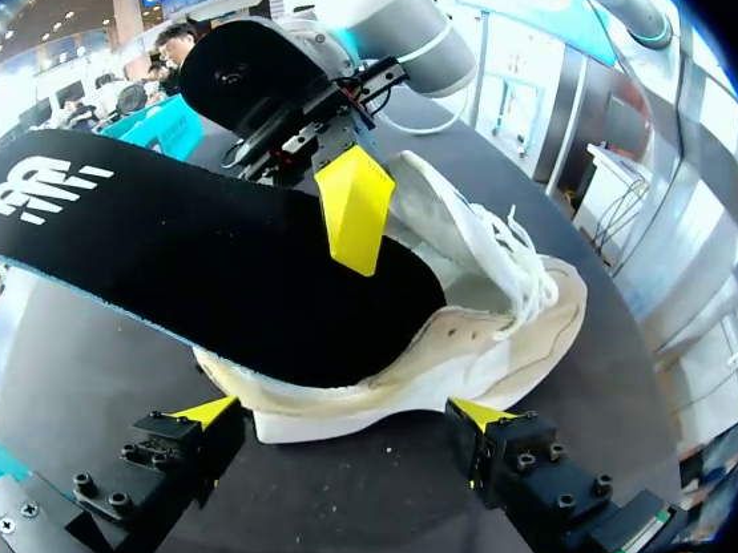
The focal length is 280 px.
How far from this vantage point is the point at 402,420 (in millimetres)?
177

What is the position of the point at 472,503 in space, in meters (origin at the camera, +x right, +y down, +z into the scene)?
(0.075, 0.151, 0.135)

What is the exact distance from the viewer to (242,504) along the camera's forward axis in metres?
0.13

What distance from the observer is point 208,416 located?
0.07 metres

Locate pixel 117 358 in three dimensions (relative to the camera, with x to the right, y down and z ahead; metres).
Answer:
(-0.250, 0.078, 0.188)

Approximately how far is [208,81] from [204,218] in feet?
0.34

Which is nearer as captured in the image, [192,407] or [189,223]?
[189,223]

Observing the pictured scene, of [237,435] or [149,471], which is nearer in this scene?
[149,471]

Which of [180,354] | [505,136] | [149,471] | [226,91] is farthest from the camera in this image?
[505,136]

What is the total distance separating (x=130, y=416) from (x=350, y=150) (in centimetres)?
26.5

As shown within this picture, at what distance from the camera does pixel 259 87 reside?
11.7 centimetres

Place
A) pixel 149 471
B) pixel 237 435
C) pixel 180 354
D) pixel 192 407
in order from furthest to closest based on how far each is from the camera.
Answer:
pixel 180 354 > pixel 192 407 > pixel 237 435 > pixel 149 471

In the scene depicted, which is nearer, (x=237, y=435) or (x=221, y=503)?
(x=237, y=435)

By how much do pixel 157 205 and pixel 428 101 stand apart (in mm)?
844

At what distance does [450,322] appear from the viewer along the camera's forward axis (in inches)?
4.49

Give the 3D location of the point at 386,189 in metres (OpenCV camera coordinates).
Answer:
(0.006, -0.030, 0.095)

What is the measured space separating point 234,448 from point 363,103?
0.563 ft

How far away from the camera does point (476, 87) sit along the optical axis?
119.3cm

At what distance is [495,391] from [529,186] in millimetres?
374

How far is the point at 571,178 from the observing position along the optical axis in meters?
1.67

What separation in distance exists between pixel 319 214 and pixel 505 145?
2.93 m

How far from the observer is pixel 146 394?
6.75 inches

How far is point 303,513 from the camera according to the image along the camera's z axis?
0.13 meters
